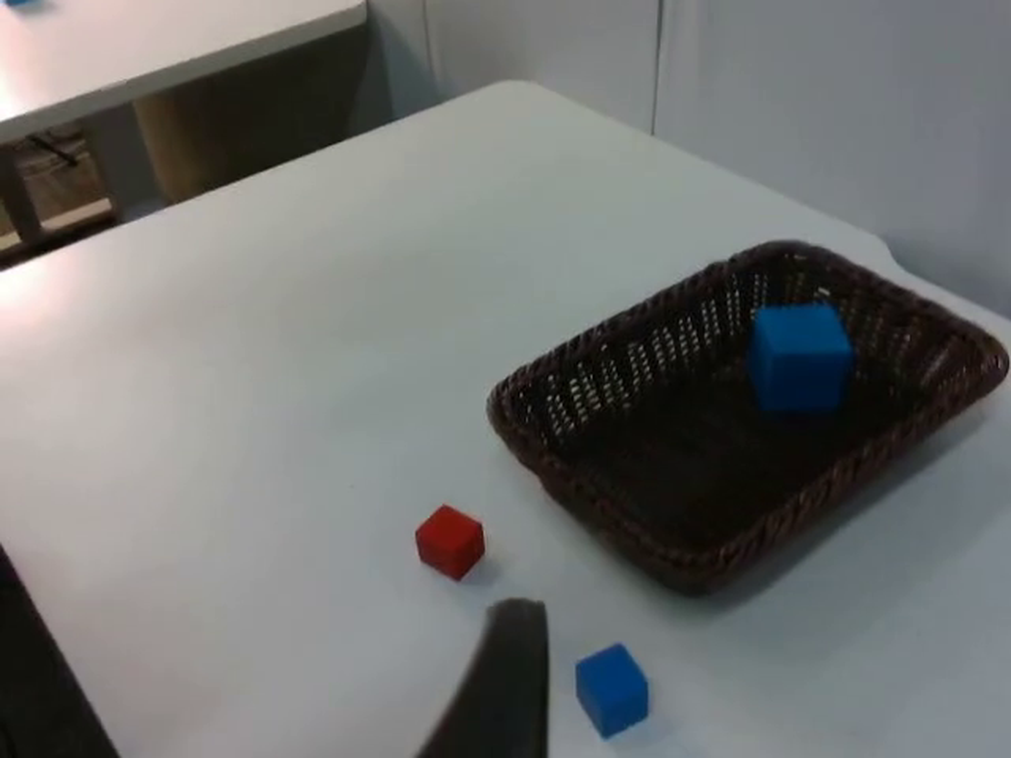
1. How wide is the small blue block at (612, 690), so I know how far to open the claw?
[A] 6.8 cm
[B] 3.7 cm
[B]
2. Depth-wise, the basket or the small blue block at (612, 690): which comes first?
[A] the small blue block
[B] the basket
[A]
